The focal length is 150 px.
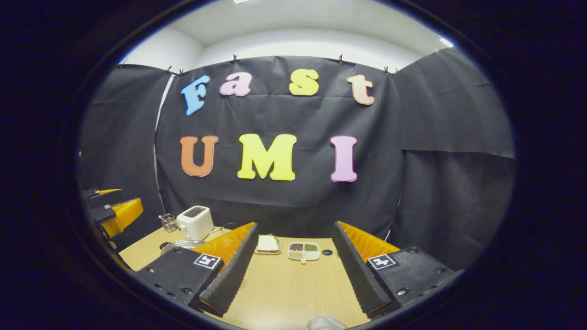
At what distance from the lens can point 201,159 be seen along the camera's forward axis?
2.734 feet

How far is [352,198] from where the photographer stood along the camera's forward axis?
0.879 meters

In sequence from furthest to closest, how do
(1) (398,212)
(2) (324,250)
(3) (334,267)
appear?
(1) (398,212)
(2) (324,250)
(3) (334,267)

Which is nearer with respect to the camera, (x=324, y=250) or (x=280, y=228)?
(x=324, y=250)

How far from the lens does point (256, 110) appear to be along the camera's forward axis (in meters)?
0.886

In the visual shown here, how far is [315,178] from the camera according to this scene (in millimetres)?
880

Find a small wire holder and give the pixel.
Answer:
(168, 222)

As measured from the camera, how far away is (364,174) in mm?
866

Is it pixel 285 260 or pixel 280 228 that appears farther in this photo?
pixel 280 228

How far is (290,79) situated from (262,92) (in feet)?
0.740

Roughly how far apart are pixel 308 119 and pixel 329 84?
1.162ft

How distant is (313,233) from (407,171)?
784 mm

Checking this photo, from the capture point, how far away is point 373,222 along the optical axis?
86.8 centimetres

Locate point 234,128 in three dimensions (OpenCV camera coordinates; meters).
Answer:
(-0.395, -0.302, 0.880)

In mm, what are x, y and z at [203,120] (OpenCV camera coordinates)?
(-629, -374, 827)

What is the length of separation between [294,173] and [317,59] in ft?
3.331

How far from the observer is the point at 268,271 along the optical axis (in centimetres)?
48.5

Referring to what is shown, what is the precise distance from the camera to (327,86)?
0.861 meters
